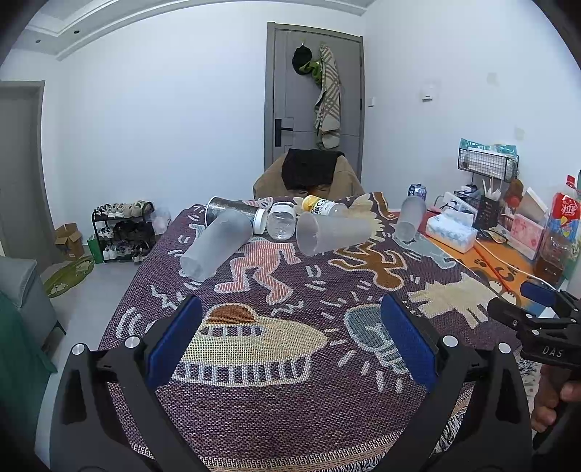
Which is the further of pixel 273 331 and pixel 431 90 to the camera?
pixel 431 90

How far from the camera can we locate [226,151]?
1717 mm

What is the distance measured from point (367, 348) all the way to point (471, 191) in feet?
2.86

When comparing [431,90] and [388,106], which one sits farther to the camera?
[388,106]

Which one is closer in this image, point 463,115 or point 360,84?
point 463,115

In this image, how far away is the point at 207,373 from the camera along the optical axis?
19.7 cm

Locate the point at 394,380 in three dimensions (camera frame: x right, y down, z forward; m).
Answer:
(0.114, 0.163, 0.187)

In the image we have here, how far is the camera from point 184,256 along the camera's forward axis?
33.4 cm

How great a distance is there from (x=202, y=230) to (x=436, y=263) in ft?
1.84

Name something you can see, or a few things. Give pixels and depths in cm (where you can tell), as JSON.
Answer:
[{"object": "clear jar", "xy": [281, 225]}, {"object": "yellow-capped bottle", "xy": [321, 207], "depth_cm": 58.1}, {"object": "dark tumbler", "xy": [217, 206]}, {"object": "chair", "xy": [271, 180], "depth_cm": 120.4}]

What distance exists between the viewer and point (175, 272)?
0.36 m

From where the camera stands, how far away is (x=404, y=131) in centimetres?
128.2

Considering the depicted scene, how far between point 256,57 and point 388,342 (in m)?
2.03

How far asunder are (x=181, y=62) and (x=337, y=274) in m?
2.03

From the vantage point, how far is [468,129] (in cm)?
75.2

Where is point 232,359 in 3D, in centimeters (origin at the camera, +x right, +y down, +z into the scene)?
(-6.6, 14.4, 21.8)

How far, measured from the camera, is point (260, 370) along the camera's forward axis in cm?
20.8

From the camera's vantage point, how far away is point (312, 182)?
114.2 centimetres
